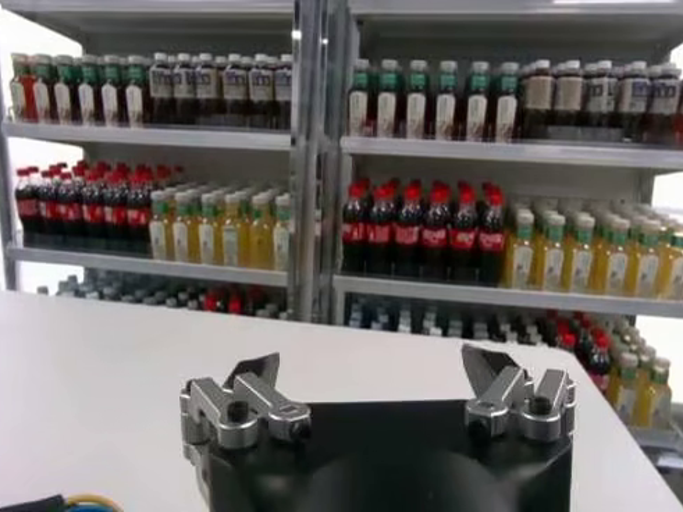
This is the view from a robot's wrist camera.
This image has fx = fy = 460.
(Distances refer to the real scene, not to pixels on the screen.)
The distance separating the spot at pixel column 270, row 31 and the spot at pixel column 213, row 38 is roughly 0.221 m.
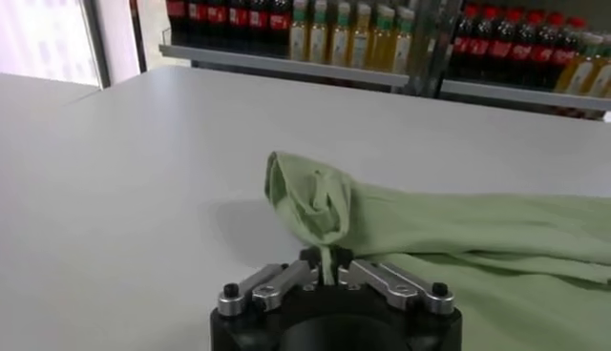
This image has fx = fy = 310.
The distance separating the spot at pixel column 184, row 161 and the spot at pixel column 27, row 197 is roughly 0.133 m.
